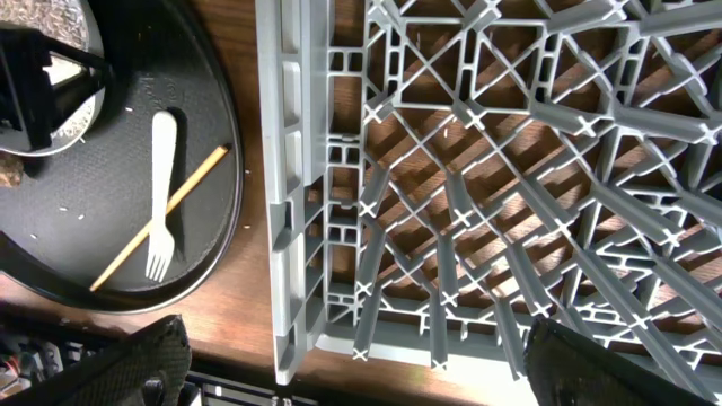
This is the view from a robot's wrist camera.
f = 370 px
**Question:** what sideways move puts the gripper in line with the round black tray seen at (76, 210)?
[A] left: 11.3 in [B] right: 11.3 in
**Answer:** A

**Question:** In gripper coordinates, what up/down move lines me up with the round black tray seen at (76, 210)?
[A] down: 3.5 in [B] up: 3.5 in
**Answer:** A

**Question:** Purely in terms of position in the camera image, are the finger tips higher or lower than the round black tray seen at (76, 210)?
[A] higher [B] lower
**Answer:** B

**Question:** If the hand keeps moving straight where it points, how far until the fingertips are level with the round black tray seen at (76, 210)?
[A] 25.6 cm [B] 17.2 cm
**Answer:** A

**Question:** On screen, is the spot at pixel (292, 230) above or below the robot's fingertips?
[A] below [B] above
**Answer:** B

